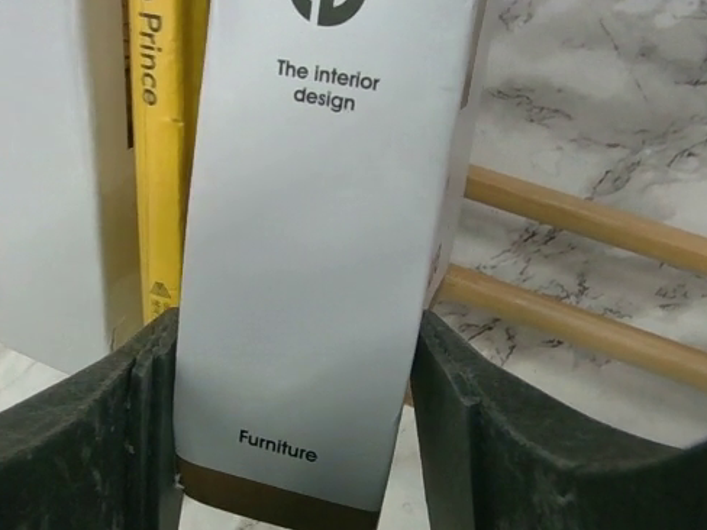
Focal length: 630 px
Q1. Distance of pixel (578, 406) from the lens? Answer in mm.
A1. Approximately 284 millimetres.

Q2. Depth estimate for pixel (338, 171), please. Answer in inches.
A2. I'd say 4.3 inches.

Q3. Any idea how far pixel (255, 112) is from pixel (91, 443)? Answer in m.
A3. Looks like 0.059 metres.

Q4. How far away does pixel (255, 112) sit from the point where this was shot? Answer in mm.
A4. I'd estimate 107 millimetres.

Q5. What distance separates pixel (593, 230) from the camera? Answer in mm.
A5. It's 268 millimetres away.

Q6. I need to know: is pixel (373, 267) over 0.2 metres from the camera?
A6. nope

